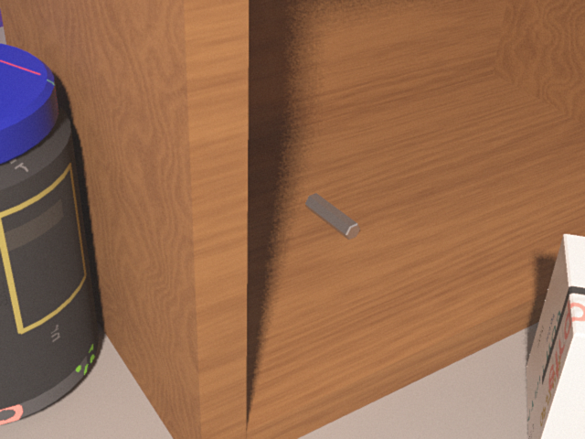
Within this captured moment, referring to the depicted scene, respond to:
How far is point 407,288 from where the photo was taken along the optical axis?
1.195 feet

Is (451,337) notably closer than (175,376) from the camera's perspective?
No

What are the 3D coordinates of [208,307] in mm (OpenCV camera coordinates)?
(-25, 27, 251)

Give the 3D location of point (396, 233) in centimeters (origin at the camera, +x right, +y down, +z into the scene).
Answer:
(5.0, 0.7, 39.8)

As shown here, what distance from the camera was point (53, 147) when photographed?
0.28 meters

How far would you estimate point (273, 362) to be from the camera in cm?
32.4

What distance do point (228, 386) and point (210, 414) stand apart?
1.2 cm

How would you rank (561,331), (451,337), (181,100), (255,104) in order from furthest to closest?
(255,104) > (451,337) > (561,331) > (181,100)

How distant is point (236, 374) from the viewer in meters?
0.28

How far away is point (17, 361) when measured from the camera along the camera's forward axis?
0.972 ft

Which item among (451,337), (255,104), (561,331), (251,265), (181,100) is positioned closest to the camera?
(181,100)

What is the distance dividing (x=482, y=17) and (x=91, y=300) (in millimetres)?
316

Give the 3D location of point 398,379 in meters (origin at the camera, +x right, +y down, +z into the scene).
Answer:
(0.043, 0.065, 0.334)

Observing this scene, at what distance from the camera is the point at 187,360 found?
27.0cm

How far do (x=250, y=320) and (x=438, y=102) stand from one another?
231mm

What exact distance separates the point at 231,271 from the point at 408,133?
0.838 ft

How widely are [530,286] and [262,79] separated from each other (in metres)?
0.18

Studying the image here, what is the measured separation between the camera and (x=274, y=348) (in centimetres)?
33.0

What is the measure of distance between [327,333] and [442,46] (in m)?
0.24

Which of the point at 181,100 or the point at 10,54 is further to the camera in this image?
the point at 10,54

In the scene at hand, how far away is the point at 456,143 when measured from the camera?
0.47 metres

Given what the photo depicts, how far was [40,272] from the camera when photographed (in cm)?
28.5
